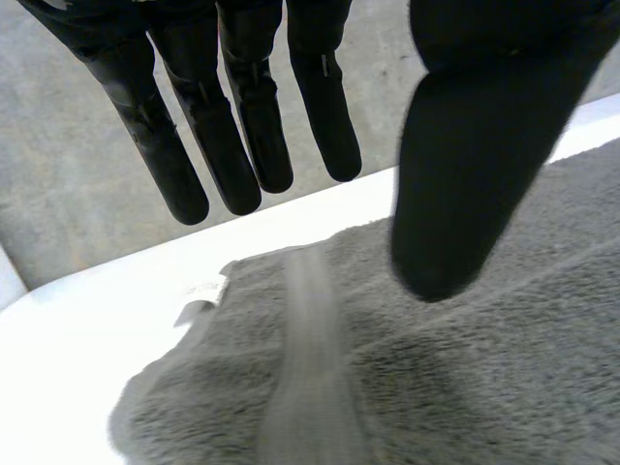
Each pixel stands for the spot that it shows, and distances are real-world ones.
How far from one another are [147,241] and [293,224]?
27.1cm

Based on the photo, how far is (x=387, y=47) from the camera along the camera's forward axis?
0.610 meters

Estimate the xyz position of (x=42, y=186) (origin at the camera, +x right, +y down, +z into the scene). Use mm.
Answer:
(-420, -77, 589)

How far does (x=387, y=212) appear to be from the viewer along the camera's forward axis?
1.498 ft

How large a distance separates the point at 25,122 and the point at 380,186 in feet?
1.766

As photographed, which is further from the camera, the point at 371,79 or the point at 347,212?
the point at 371,79

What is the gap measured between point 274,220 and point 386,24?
0.359m

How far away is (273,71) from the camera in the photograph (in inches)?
23.36

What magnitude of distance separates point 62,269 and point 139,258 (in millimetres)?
149

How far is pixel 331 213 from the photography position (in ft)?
1.696

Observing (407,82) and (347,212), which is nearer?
(347,212)

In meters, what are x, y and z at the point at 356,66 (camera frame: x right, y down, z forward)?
(0.074, -0.273, 0.610)

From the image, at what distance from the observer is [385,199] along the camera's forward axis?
50.6cm

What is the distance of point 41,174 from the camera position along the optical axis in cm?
58.5

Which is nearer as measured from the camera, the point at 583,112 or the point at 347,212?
the point at 347,212

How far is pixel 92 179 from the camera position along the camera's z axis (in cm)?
59.7

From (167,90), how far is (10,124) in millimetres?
235

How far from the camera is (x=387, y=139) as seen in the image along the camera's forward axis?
64.8cm

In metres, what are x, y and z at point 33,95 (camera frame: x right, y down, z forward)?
(-0.409, -0.207, 0.555)

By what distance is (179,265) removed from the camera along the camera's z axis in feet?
1.639

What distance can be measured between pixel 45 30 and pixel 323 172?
1.491 feet
